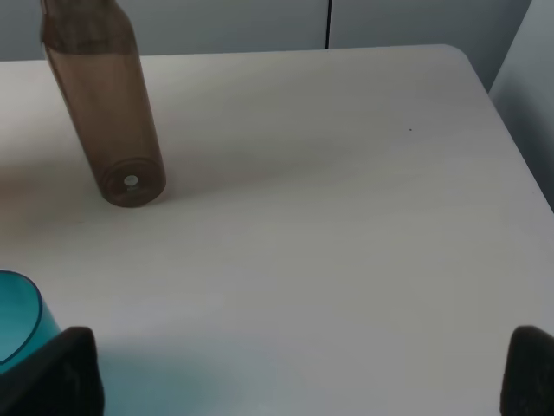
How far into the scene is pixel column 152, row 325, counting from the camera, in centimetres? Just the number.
40.7
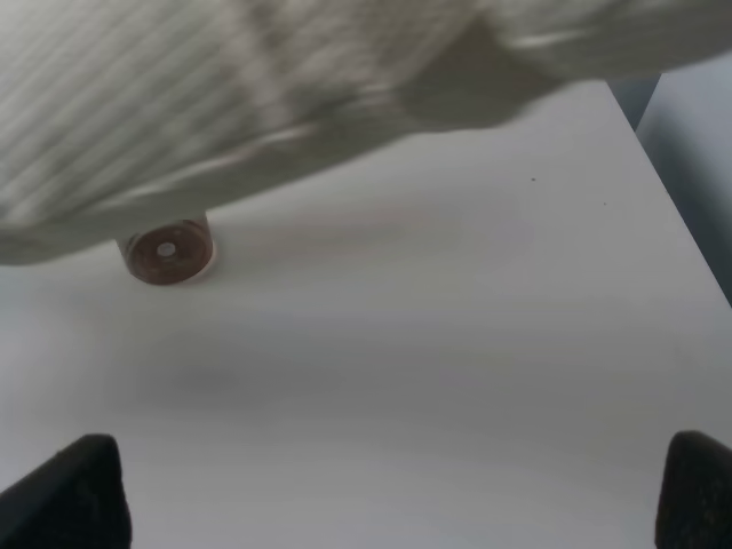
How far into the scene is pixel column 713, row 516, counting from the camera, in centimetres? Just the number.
10.8
